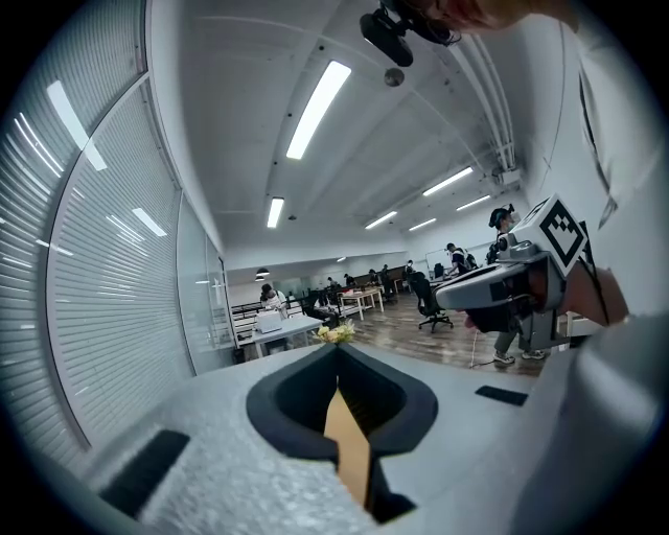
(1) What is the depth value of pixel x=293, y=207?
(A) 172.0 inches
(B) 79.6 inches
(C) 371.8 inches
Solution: (A) 172.0 inches
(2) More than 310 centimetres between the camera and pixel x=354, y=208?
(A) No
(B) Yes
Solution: (B) Yes
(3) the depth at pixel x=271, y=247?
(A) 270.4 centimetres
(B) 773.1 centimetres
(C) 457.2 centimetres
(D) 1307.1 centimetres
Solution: (C) 457.2 centimetres
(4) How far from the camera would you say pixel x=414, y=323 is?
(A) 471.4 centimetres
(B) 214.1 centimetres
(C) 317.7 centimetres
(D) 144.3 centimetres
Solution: (C) 317.7 centimetres
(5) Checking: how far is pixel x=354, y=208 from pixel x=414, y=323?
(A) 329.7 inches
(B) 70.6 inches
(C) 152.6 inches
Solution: (C) 152.6 inches
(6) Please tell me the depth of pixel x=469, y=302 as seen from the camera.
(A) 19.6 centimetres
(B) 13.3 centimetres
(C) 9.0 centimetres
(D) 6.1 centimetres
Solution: (B) 13.3 centimetres
